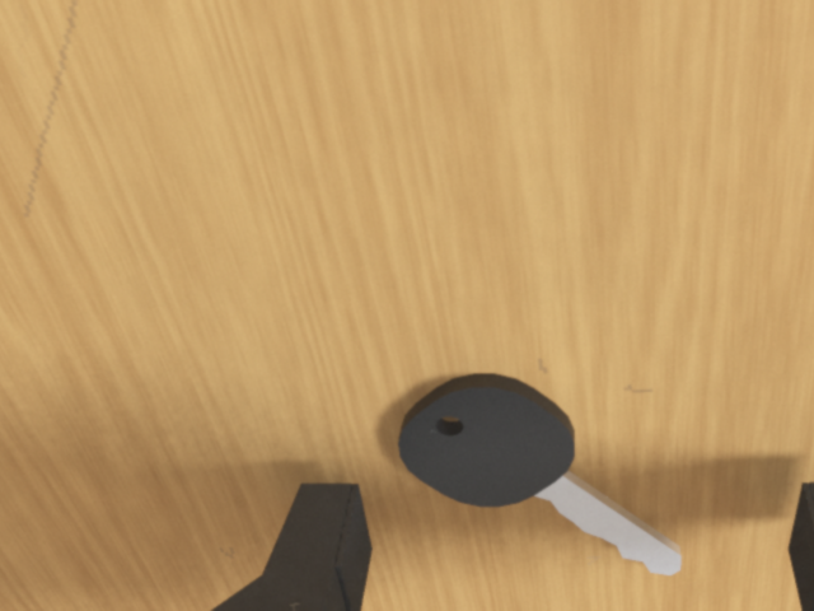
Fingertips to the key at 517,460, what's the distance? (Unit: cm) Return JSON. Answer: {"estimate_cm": 1.4}
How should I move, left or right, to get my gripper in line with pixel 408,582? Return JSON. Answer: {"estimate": "left"}
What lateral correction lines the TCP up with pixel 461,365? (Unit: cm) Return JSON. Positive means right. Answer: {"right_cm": -1.7}
